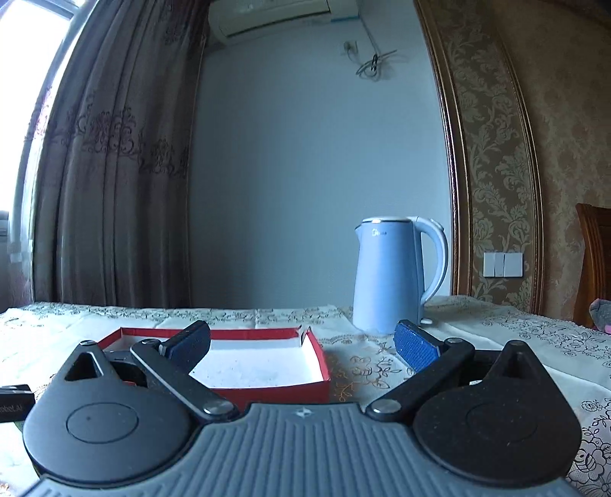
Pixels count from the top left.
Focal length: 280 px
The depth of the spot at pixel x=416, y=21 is 98.3cm.
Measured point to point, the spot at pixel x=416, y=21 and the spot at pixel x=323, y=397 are 159.0cm apart.
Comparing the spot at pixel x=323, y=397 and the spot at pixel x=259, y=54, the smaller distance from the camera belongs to the spot at pixel x=323, y=397.
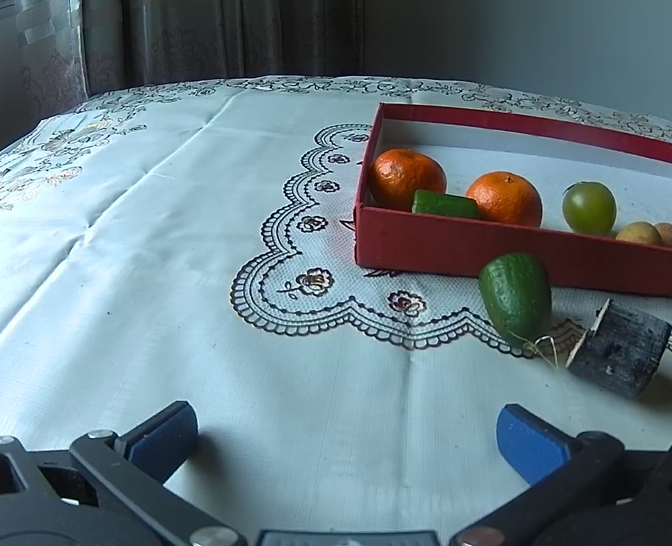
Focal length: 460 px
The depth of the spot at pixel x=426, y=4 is 107.5cm.
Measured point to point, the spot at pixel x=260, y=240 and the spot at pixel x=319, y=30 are 106.9cm apart.
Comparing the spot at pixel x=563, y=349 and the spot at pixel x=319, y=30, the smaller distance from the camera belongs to the spot at pixel x=563, y=349.
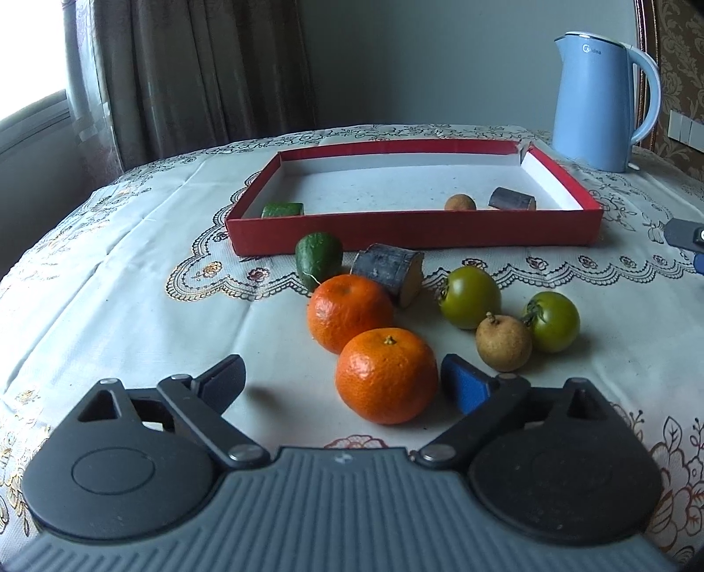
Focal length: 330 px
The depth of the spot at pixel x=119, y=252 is 29.7cm.
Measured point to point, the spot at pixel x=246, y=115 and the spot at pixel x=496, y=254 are 96.3cm apart.
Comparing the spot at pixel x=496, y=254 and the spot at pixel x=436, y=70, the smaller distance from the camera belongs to the spot at pixel x=496, y=254.
